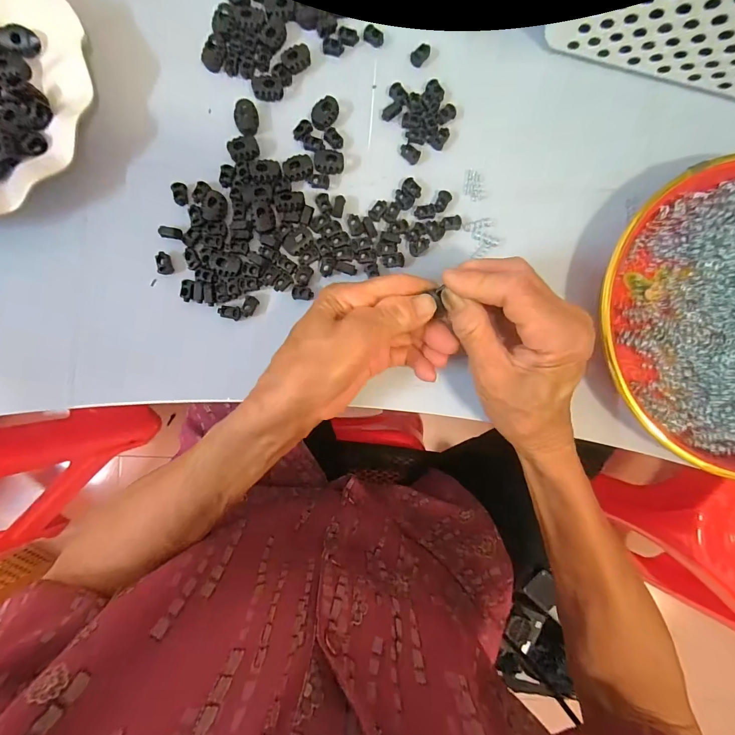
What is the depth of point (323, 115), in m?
0.267
